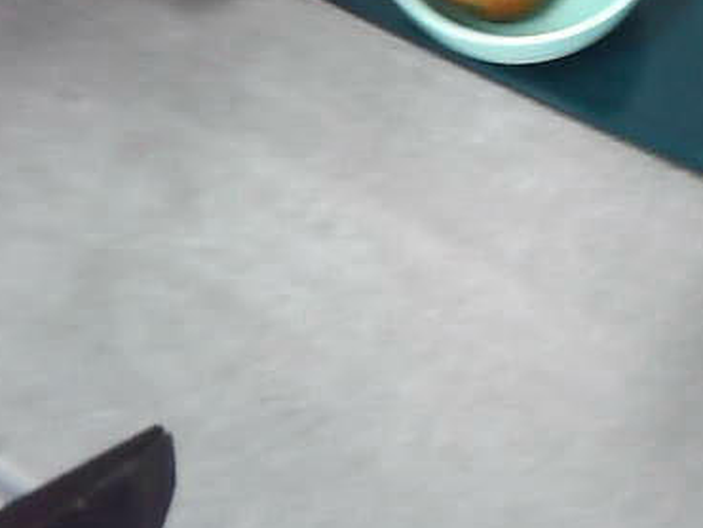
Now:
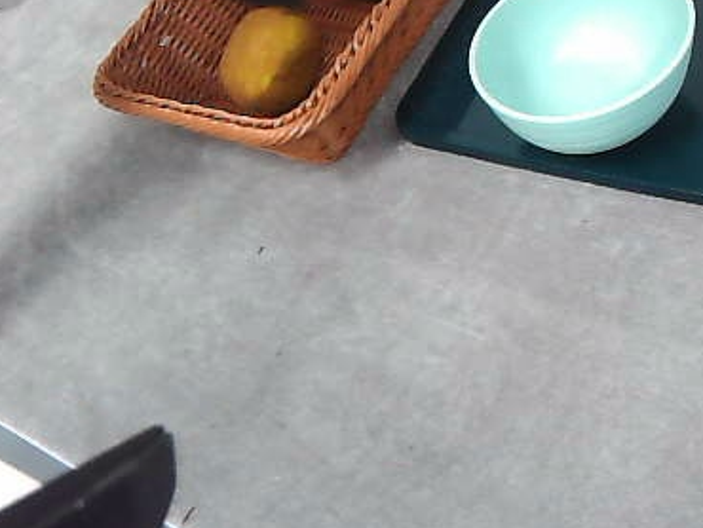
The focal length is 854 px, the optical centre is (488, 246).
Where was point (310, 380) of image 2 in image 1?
[143, 296]
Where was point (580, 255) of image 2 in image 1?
[485, 184]
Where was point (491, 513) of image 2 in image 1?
[360, 489]
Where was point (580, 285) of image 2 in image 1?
[482, 224]
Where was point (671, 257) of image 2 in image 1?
[589, 206]
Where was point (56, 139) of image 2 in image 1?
out of view
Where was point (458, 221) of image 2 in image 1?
[338, 107]
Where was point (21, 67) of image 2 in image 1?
out of view
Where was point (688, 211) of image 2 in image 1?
[615, 150]
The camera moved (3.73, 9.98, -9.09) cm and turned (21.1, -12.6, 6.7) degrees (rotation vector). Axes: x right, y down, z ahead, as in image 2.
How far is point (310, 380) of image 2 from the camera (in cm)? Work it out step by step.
In image 1: (143, 296)
Lens distortion: small
Corrected for the turn = (143, 296) rotated by (-21.1, 12.6, -6.7) degrees = (352, 653)
Shift in y = 653 - 380 = 273 px
Pixels from centre = 653 - 246 = 407 px
Depth = (focal length * move down - pixels from centre * move ahead) / shift = (854 * 9.98 - 407 * (-9.09)) / 273 = (8522.92 - (-3699.63)) / 273 = 12222.55 / 273 = 44.8 cm
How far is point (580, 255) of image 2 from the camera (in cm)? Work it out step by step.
In image 1: (485, 184)
Lens distortion: small
Corrected for the turn = (485, 184) rotated by (-21.1, 12.6, -6.7) degrees = (693, 498)
Shift in y = 498 - 255 = 243 px
Pixels from centre = 498 - 246 = 252 px
Depth = (focal length * move down - pixels from centre * move ahead) / shift = (854 * 9.98 - 252 * (-9.09)) / 243 = (8522.92 - (-2290.68)) / 243 = 10813.6 / 243 = 44.5 cm
